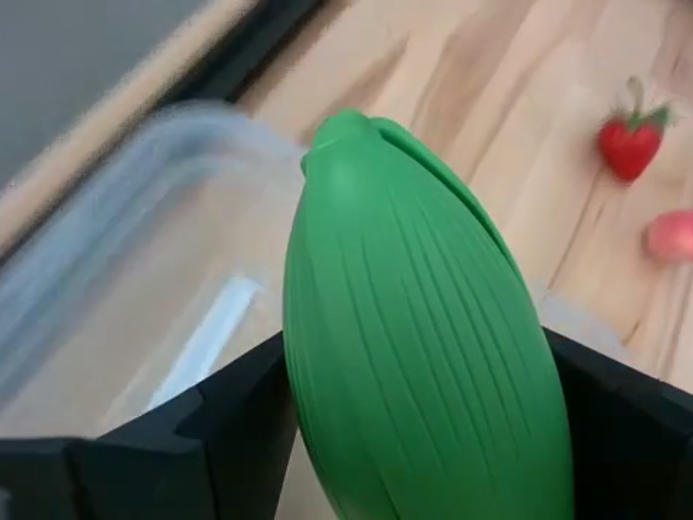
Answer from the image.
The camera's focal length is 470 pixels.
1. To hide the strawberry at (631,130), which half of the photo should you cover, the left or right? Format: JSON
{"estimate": "right"}
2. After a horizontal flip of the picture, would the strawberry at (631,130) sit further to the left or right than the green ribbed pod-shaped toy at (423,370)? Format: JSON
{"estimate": "left"}
